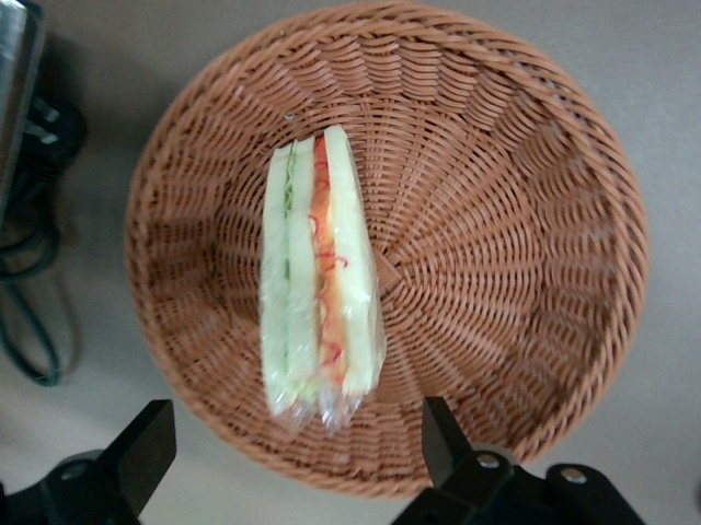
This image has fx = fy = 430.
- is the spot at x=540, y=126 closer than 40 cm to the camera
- Yes
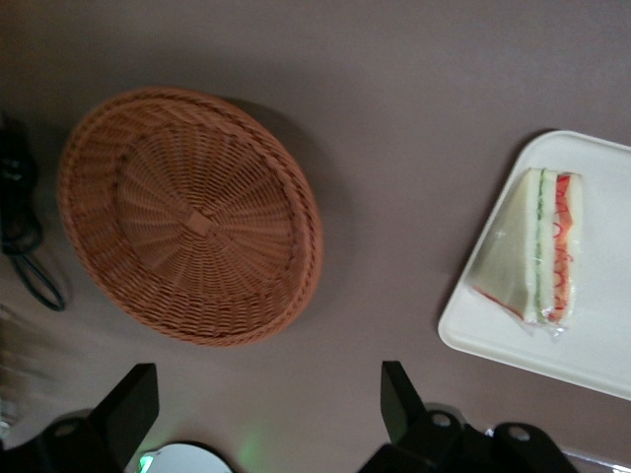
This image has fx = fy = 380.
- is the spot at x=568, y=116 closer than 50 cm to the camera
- Yes
